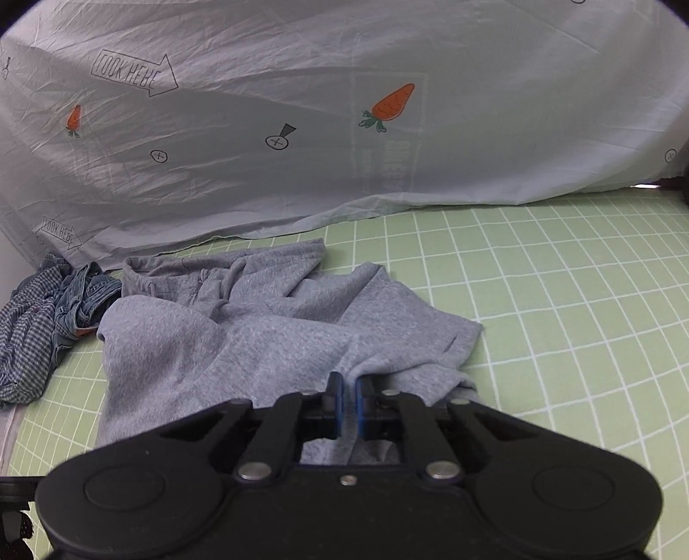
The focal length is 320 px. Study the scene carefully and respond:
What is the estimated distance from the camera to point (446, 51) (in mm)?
241

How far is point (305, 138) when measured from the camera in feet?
1.124

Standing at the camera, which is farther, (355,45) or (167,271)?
(167,271)

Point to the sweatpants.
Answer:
(267, 340)

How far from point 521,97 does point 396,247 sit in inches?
9.22

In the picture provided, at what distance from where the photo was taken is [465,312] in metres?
0.275

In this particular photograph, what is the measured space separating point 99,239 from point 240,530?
2.300ft

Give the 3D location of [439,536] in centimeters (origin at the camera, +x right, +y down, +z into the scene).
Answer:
(1.4, 3.7, 3.9)

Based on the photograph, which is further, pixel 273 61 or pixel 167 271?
pixel 167 271

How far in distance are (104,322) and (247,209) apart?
27.0 cm

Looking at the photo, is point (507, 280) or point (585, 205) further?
point (585, 205)

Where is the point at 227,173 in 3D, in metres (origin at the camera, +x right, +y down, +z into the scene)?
(-0.170, -0.173, 0.396)

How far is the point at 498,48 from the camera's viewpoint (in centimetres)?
22.9

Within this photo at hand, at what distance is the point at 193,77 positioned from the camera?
0.862 feet

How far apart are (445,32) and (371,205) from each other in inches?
9.41

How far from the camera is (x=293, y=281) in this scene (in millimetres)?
319

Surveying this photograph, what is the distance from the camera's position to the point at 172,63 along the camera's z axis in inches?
9.70

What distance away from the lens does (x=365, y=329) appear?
0.879 ft
